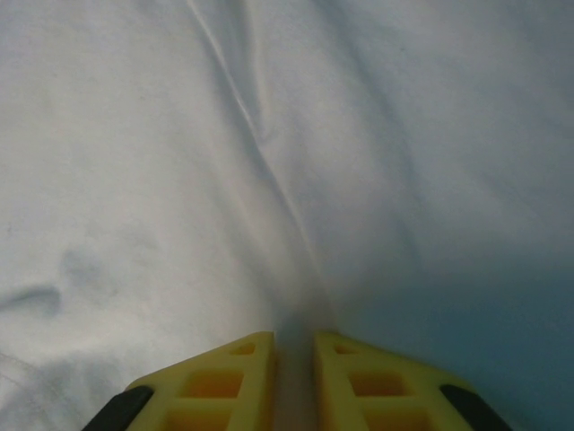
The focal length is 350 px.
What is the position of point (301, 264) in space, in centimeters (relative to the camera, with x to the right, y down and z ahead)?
(0.3, 1.2, 9.1)

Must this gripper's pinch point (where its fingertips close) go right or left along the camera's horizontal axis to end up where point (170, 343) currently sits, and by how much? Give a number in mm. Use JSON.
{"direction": "left", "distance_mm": 36}

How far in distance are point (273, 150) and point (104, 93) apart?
6.6 cm

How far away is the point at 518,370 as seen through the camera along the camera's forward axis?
74mm

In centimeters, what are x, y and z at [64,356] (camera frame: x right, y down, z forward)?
(-7.9, 4.8, 12.2)

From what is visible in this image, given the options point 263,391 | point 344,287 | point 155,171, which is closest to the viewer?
point 263,391

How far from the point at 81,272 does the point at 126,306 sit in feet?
0.07

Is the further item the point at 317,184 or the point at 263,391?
the point at 317,184

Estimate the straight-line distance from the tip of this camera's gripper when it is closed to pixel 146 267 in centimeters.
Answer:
5.0

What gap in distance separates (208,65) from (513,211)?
8.8 centimetres

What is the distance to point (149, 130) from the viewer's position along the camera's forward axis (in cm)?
11.0

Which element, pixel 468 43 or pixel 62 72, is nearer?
pixel 468 43

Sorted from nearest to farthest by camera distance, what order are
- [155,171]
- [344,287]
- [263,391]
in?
1. [263,391]
2. [344,287]
3. [155,171]

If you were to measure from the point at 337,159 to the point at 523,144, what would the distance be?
4.1 centimetres

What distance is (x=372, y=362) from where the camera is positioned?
0.238 feet

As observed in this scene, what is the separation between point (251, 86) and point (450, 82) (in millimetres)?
51

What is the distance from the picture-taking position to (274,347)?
92 mm

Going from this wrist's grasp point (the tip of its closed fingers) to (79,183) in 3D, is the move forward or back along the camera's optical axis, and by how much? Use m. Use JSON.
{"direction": "forward", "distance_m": 0.025}

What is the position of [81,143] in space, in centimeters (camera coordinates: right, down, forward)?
(-7.1, -2.6, 11.9)

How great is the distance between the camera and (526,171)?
0.250ft

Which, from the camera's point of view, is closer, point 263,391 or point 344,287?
point 263,391

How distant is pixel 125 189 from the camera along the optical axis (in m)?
0.11

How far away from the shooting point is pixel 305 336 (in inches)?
3.54

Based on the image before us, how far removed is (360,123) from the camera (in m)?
0.09

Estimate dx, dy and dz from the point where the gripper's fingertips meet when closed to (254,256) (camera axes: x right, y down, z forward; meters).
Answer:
(-0.011, -0.024, 0.003)

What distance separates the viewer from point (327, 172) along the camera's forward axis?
0.292ft

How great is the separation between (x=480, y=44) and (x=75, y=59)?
125 millimetres
